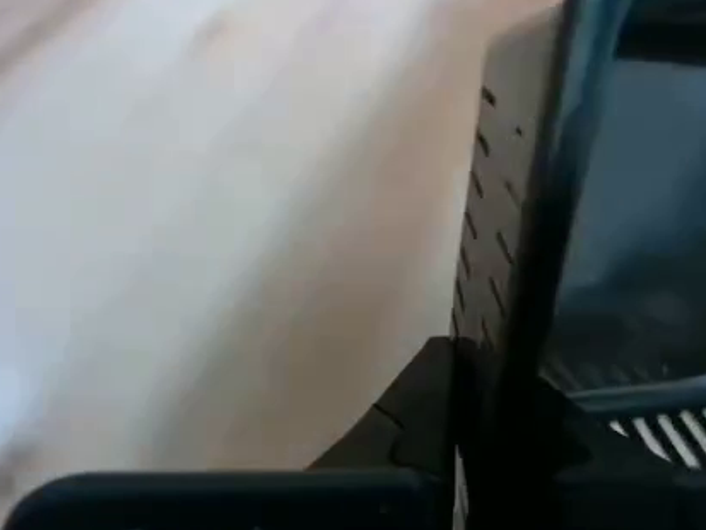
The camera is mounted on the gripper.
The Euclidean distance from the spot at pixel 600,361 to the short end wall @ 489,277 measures 0.08m.
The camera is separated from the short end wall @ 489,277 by 0.08m.
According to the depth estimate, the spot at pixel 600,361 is 0.14m from the camera.
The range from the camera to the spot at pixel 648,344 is 0.14m.
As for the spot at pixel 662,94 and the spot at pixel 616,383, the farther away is the spot at pixel 616,383.
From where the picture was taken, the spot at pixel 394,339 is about 0.16m away.
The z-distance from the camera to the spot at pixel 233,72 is 0.16m.
